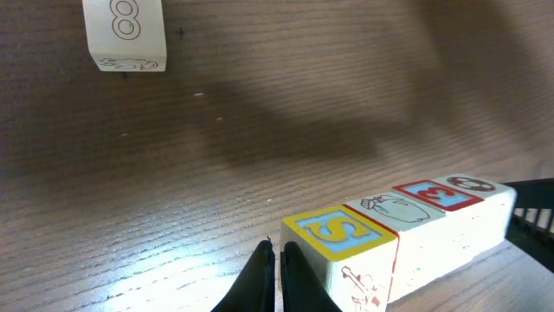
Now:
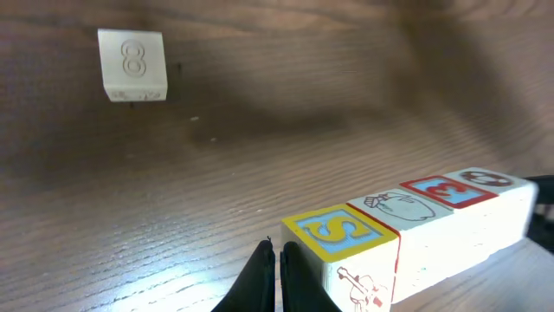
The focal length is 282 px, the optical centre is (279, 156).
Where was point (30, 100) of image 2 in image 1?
[2, 67]
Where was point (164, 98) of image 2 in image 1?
[162, 69]
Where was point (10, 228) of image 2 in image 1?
out of view
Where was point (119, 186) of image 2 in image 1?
[112, 171]
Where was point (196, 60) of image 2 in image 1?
[201, 26]
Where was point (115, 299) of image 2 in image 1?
[108, 296]
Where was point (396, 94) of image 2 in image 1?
[423, 73]
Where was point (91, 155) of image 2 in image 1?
[78, 134]
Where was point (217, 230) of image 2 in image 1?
[223, 222]
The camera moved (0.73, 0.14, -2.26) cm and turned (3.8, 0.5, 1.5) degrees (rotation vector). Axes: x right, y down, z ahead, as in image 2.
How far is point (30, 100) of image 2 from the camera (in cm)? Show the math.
In image 1: (2, 67)
Lens distortion: small
With the camera's turn undone = (2, 67) rotated by (-3.8, -0.5, -1.5) degrees = (0, 94)
Shift in x = 0 - 30 = -30 px
Pixels from centre = 0 - 279 = -279 px
Depth = (focal length × move right - pixels from centre × move ahead) / shift = (282 × 0.73 - (-279) × (-2.26)) / (-30) = (205.86 - 630.54) / (-30) = -424.68 / (-30) = 14.2 cm
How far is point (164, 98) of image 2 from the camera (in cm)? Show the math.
In image 1: (162, 69)
Lens distortion: small
With the camera's turn undone = (162, 69) rotated by (-3.8, -0.5, -1.5) degrees = (159, 92)
Shift in y = 92 - 98 = -6 px, too small to triangulate
Depth ≈ 17.3 cm
